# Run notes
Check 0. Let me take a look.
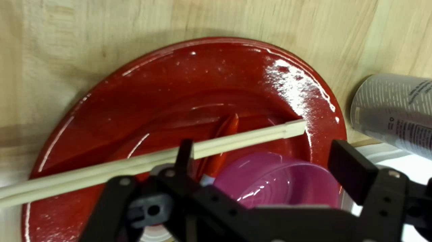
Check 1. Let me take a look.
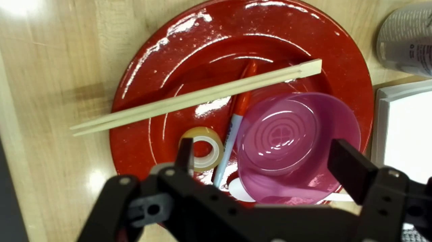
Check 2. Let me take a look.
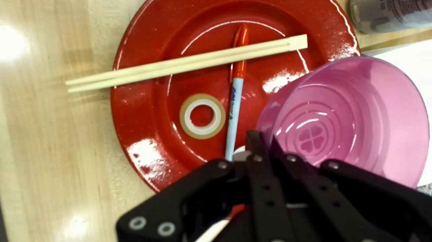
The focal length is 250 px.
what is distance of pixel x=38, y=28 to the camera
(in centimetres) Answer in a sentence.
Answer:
The camera is 21.2 cm from pixel x=38, y=28.
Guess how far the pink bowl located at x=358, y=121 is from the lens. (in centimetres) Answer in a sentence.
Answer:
The camera is 19.3 cm from the pink bowl located at x=358, y=121.
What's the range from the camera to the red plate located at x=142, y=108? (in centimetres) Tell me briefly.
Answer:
Around 23.1 cm.
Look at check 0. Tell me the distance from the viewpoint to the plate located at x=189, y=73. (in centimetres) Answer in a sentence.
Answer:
I'd say 15.9 cm.
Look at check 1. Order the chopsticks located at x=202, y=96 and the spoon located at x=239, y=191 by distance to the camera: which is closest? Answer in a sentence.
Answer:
Pretty sure it's the chopsticks.
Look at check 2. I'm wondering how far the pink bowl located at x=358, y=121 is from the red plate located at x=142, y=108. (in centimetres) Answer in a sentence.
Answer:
That's roughly 18.4 cm.
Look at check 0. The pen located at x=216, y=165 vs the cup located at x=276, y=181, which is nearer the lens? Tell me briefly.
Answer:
Closer: the pen
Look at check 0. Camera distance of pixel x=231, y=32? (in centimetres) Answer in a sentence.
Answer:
Pixel x=231, y=32 sits about 17.9 cm away.
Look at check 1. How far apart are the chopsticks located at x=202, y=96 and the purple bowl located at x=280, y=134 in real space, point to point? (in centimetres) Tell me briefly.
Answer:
Close to 9.9 cm.
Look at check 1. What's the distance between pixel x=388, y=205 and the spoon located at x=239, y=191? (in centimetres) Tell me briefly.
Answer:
About 20.1 cm apart.
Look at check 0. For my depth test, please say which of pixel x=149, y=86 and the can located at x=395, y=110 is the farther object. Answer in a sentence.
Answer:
That's the can located at x=395, y=110.
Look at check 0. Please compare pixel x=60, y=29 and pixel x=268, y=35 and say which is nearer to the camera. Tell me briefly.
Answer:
Pixel x=60, y=29, it seems.
